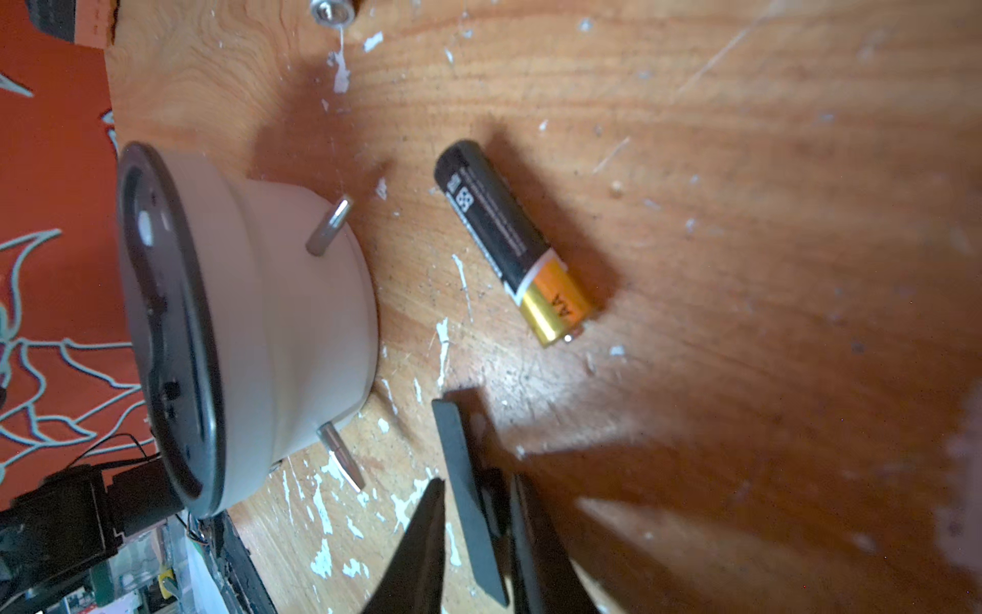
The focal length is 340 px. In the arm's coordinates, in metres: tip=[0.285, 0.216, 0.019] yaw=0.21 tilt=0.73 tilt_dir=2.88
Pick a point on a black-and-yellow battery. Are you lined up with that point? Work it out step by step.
Black-and-yellow battery: pixel (530, 269)
Going straight down, the gripper lands at: (491, 488)
Gap right in the picture ≈ 0.016 m
Gap up in the picture ≈ 0.060 m
Picture right, in the arm's axes = (cos(yaw), sin(yaw)) = (cos(0.21), sin(0.21)) = (0.978, 0.208)
Picture up, in the arm's axes = (-sin(yaw), cos(yaw)) = (-0.208, 0.978)
Move = gap right × picture right + gap up × picture up = 0.016 × (0.978, 0.208) + 0.060 × (-0.208, 0.978) = (0.003, 0.062) m
Target = tip + move = (0.285, 0.216) + (0.003, 0.062) = (0.288, 0.278) m
Distance to move = √(0.003² + 0.062²) = 0.062 m
Lined up (within 0.02 m)? 0.062 ≥ 0.02, so no
